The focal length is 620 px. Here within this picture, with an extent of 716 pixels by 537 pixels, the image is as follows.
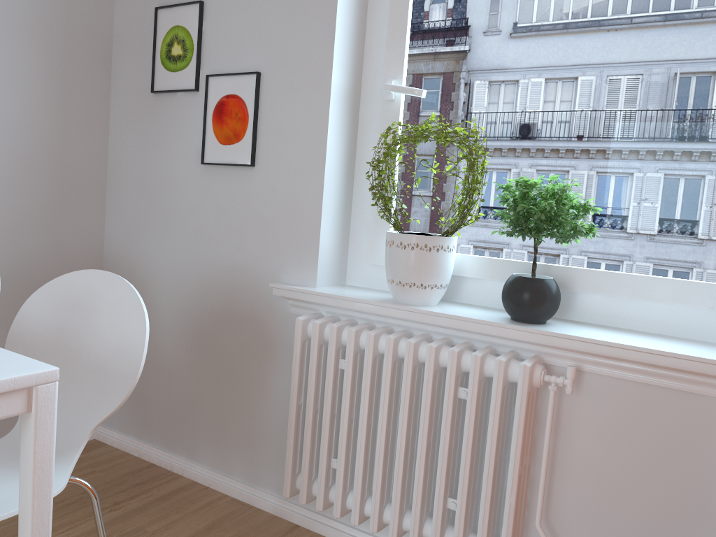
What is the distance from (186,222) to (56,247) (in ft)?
1.79

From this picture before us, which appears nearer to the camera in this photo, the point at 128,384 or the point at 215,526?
the point at 128,384

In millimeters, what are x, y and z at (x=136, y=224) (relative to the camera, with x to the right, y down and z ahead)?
(-819, -149, 2502)

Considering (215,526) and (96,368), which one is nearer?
(96,368)

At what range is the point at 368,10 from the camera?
6.90 feet

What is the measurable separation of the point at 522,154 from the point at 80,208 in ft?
5.67

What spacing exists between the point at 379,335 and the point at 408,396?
0.64ft

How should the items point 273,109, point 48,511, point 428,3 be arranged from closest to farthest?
point 48,511 < point 428,3 < point 273,109

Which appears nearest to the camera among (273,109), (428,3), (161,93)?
(428,3)

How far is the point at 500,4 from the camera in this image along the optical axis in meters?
1.85

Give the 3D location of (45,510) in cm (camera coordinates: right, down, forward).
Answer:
(-50, 43, 106)

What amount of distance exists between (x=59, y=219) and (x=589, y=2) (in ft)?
6.58

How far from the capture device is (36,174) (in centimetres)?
233

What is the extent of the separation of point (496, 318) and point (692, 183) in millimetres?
607

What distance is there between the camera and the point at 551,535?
165 cm

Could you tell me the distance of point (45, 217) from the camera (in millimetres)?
2385

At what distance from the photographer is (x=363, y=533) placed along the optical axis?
1.96 meters

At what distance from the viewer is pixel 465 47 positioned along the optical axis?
1.91 meters

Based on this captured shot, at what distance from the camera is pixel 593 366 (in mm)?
1572

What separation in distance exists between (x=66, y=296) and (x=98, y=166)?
1.12 metres

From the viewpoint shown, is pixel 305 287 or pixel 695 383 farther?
pixel 305 287

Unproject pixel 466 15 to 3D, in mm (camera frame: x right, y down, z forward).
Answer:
(389, -756, 1905)

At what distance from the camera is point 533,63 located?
5.91 feet
